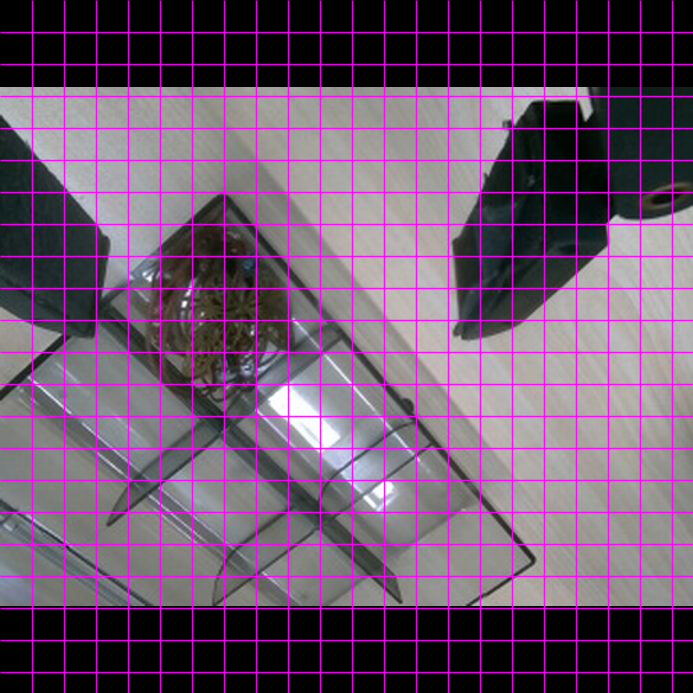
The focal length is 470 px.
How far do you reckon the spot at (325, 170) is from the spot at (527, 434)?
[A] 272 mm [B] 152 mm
B
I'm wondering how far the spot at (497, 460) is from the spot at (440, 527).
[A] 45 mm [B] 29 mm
A
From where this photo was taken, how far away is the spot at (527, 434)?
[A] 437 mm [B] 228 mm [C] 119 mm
B
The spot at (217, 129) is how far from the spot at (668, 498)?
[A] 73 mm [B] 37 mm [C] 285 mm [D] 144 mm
C
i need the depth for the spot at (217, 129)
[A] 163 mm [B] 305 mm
A
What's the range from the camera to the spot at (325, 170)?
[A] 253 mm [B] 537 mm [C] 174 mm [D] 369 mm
C
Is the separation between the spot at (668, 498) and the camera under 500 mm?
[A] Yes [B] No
A
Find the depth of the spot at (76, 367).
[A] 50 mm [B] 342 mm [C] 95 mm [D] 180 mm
D
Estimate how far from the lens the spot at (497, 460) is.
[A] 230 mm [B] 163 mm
A
